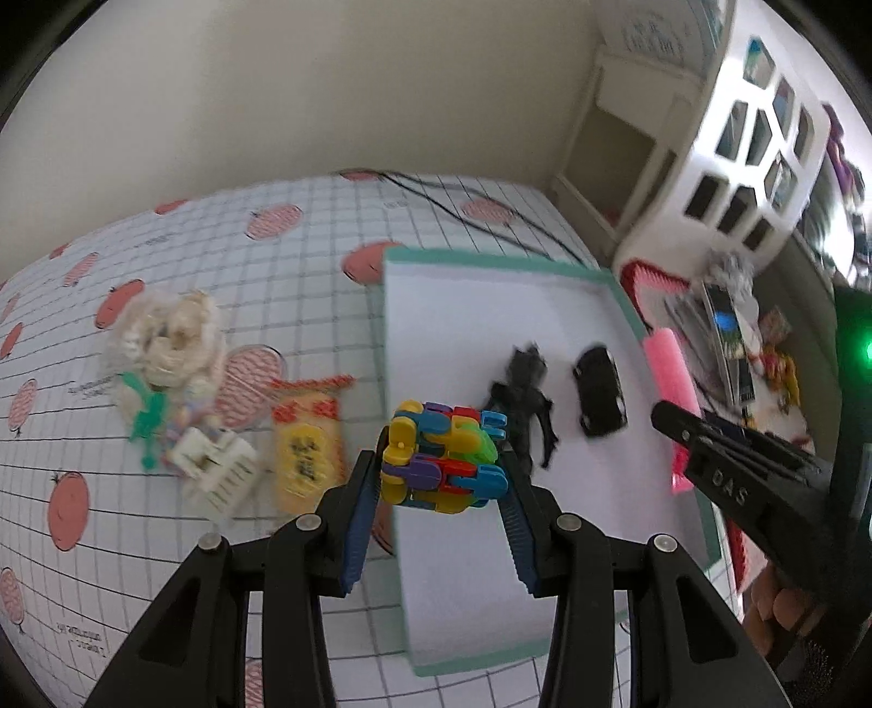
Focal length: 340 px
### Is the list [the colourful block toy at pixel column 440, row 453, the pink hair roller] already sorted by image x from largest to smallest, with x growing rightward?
no

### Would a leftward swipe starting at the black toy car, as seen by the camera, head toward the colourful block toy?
yes

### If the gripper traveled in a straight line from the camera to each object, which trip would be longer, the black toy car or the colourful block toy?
the black toy car

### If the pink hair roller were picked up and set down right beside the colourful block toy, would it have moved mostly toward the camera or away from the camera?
toward the camera

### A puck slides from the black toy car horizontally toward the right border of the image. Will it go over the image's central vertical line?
no

